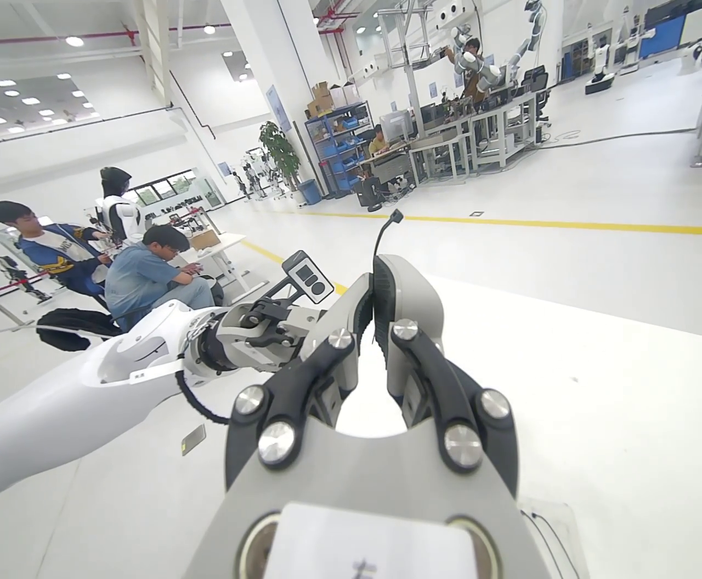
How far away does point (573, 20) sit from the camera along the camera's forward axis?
4536mm

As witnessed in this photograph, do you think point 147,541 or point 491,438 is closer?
point 491,438

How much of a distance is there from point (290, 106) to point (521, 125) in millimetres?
3978

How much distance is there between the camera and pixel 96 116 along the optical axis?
5.14 m

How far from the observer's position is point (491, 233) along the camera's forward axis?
89.51 inches

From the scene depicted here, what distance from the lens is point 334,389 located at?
0.08 metres

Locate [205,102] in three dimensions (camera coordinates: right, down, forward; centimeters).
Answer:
(-403.7, -410.0, 594.7)

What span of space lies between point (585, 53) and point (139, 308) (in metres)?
8.02

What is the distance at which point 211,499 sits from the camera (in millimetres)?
1091

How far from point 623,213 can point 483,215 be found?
105.2cm

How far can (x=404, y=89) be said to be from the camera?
4909 millimetres

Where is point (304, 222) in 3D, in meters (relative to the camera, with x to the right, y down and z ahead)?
(-1.262, -0.910, 4.583)

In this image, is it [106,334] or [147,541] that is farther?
[106,334]

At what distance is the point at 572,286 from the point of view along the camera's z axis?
4.842ft

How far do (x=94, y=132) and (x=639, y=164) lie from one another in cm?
910.0

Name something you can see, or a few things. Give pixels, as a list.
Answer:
- thin black zip tie (379, 236)

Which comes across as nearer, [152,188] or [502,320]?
[502,320]

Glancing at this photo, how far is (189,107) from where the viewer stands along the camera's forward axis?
5.84 metres
